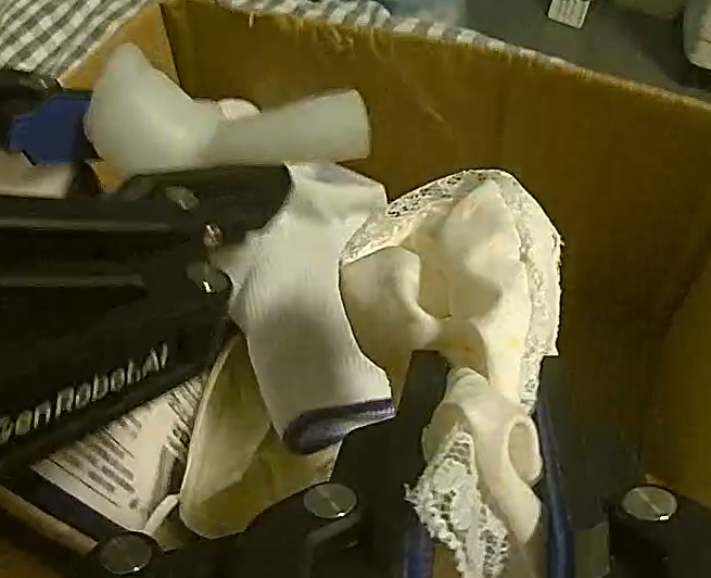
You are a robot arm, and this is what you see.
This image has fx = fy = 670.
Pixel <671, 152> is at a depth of 19.1 cm.
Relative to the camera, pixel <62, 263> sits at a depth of 10.2 cm.
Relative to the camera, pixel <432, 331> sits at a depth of 12.5 cm.
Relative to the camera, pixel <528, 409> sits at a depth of 10.6 cm.
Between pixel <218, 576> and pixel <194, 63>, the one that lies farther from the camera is pixel <194, 63>.
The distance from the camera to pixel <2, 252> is 9.9 cm.
